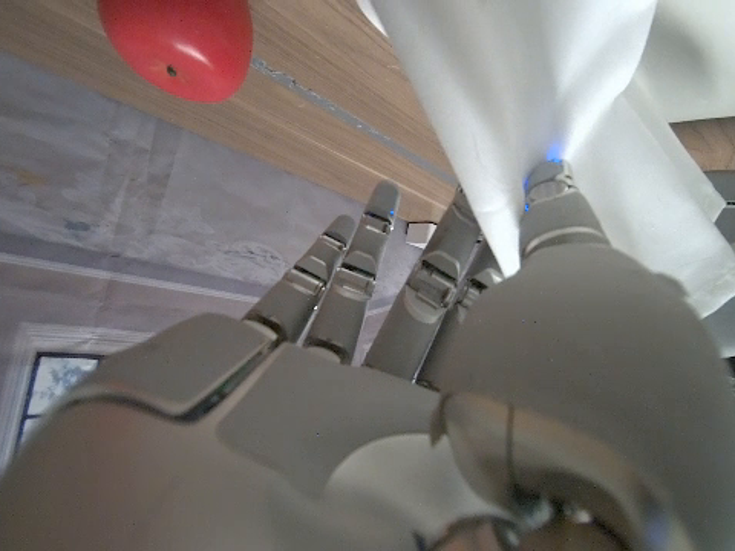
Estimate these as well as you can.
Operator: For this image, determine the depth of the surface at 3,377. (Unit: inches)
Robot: 16.0
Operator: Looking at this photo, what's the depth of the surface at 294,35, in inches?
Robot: 10.2
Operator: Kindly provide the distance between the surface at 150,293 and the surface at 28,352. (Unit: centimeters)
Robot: 12.6
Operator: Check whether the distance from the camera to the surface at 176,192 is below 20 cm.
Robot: No
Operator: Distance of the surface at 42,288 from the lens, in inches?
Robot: 16.6
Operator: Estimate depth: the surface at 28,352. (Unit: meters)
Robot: 0.415
